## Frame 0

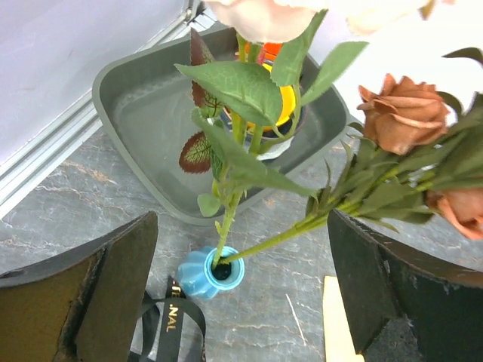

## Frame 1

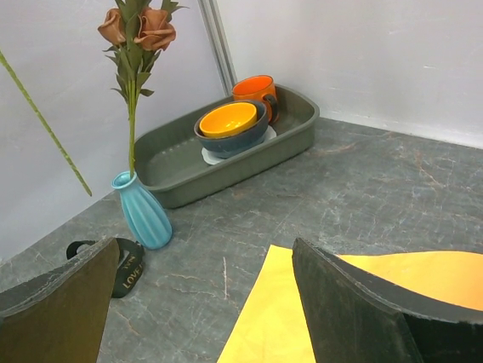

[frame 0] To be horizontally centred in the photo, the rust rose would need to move left.
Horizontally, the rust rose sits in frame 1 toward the left.
